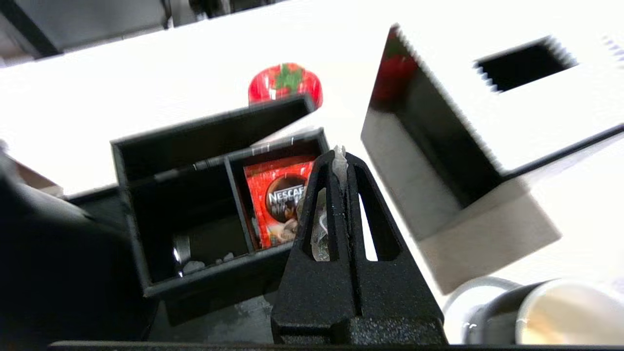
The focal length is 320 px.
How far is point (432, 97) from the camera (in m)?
0.21
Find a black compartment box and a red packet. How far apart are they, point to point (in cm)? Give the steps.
Black compartment box: pixel (200, 207), depth ≈ 30.0 cm
Red packet: pixel (278, 177), depth ≈ 27.5 cm
Offset across the image ≈ 8.2 cm
Depth offset = 30.0 - 27.5 = 2.5 cm
Total distance = √(offset across the image² + depth offset²) = √(8.2² + 2.5²) = 8.6 cm
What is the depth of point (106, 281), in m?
0.23
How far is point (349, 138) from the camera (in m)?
0.36
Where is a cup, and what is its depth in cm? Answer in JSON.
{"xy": [562, 311], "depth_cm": 23.2}
